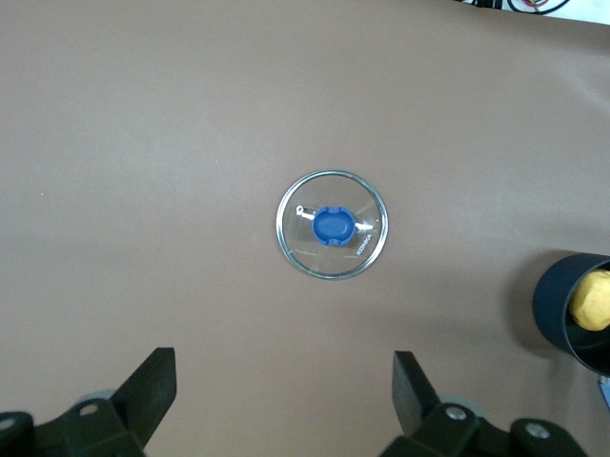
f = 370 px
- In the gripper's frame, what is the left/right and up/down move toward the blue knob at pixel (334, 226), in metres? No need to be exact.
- Right 0.05 metres, up 0.04 metres
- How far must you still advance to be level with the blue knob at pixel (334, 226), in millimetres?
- 372 millimetres
